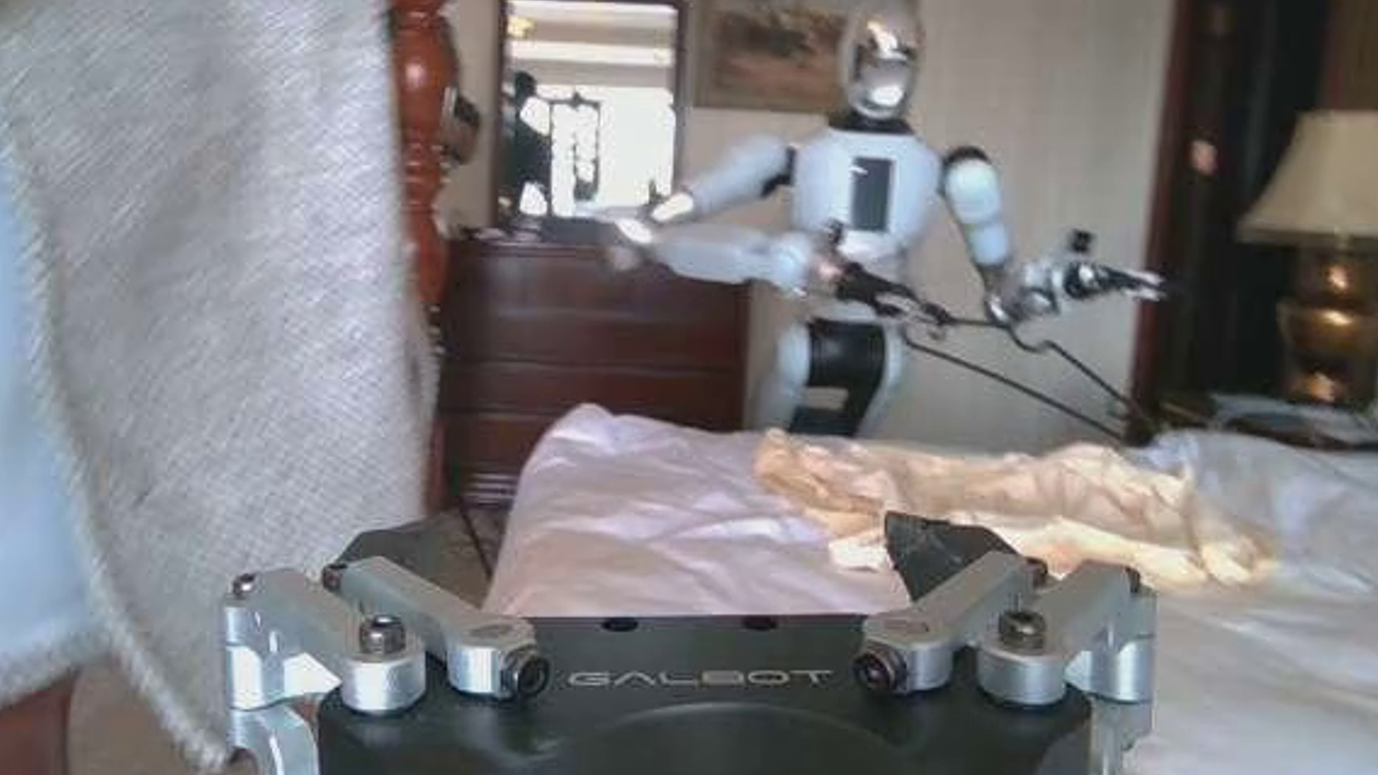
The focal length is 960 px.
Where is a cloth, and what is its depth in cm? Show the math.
Pixel: (1070, 506)
Edges: (781, 494), (1234, 523)
Apparent size = √((1234 - 781)² + (523 - 494)²) = 454 px
Physical size ≈ 67.9 cm
Depth = focal length · physical size / apparent size = 960 · 67.9 / 454 = 143.6 cm
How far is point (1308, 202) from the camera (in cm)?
229.8
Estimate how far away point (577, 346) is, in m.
3.224
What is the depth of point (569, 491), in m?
1.340
